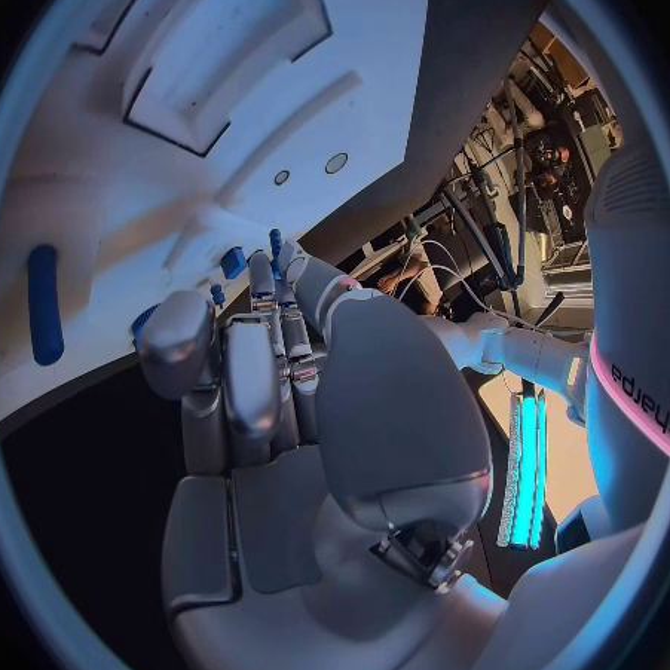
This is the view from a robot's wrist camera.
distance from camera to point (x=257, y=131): 0.081 meters
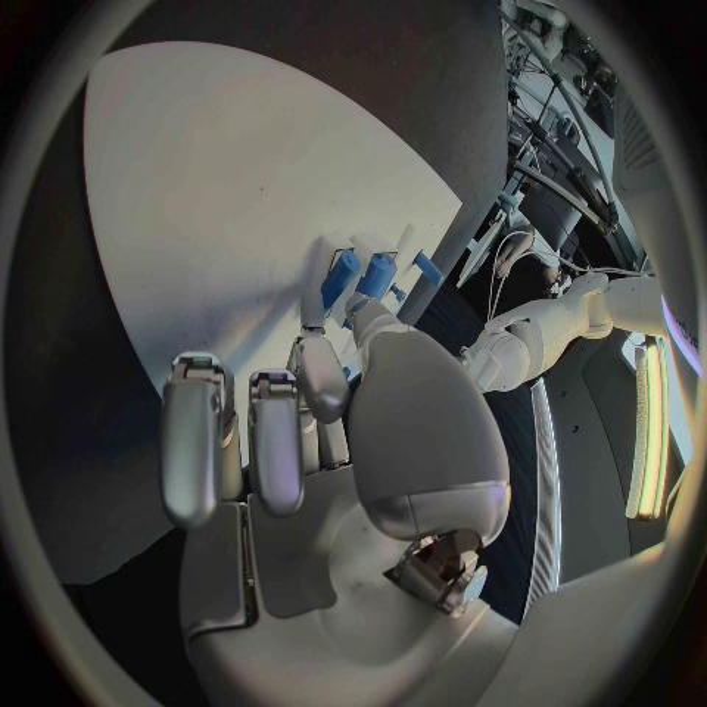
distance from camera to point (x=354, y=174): 0.095 meters
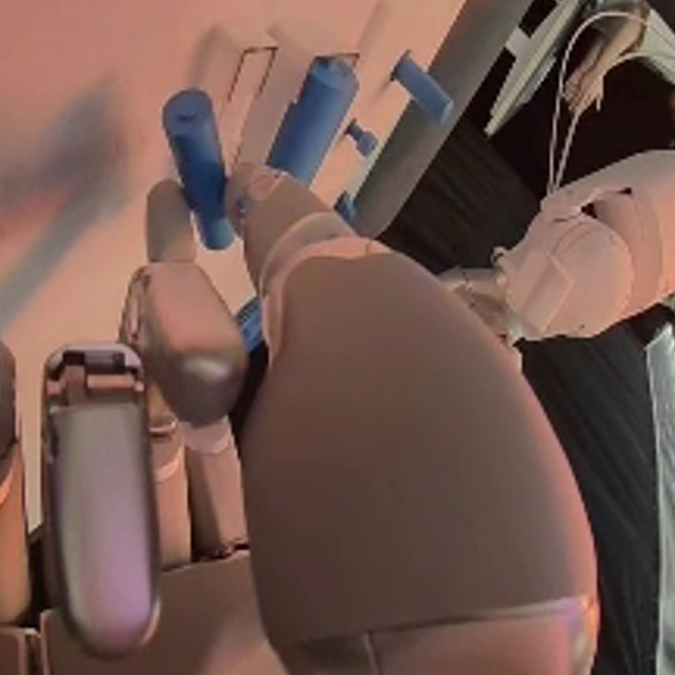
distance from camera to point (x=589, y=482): 1.529 meters
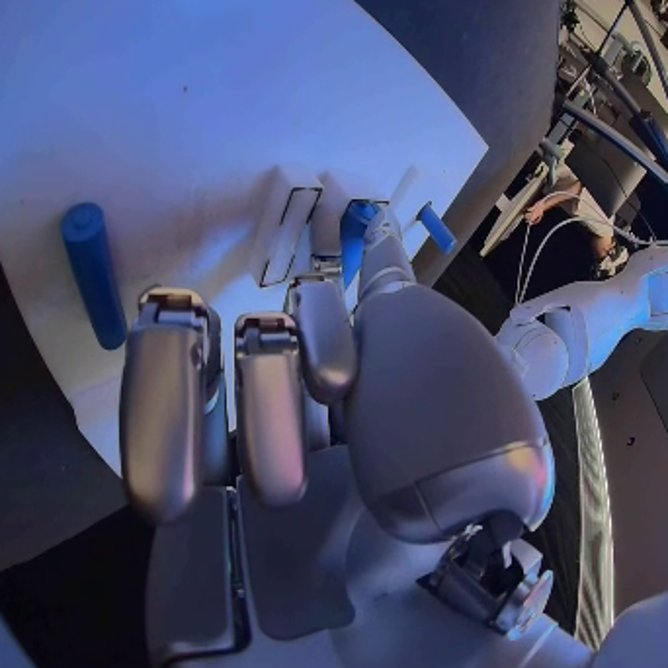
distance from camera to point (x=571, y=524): 1.176 meters
